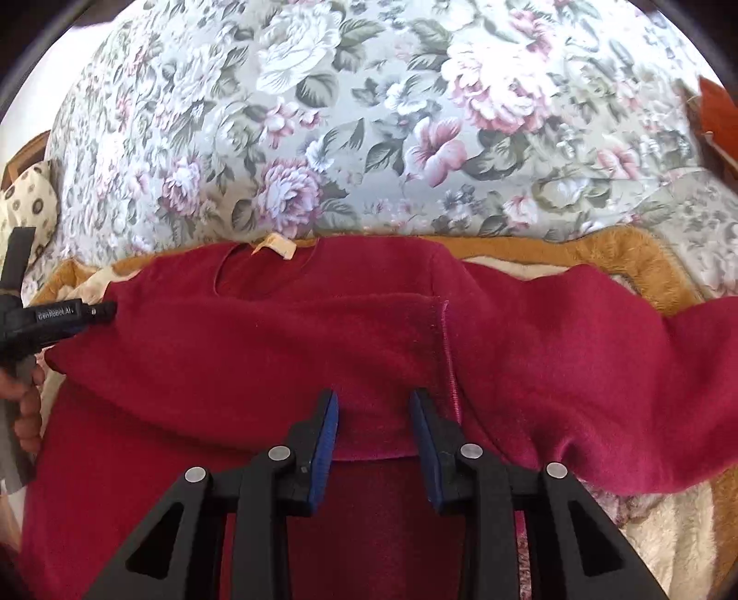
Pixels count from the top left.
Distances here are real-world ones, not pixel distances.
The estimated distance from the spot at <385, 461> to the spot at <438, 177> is 23 centimeters.
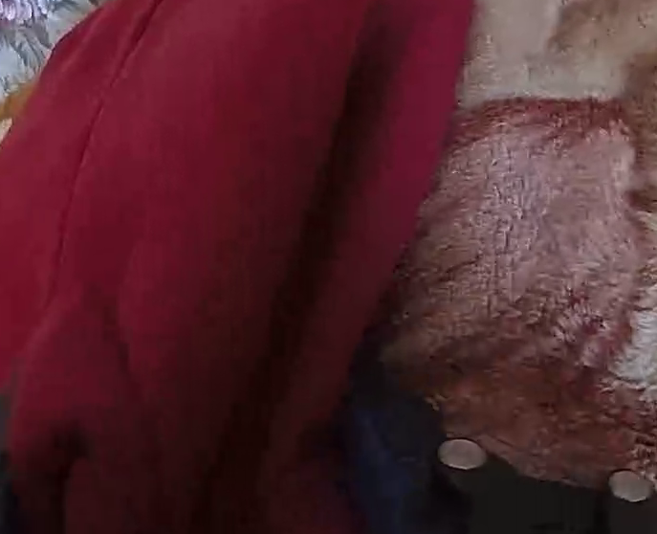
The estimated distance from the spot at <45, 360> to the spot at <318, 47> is 7 centimeters.
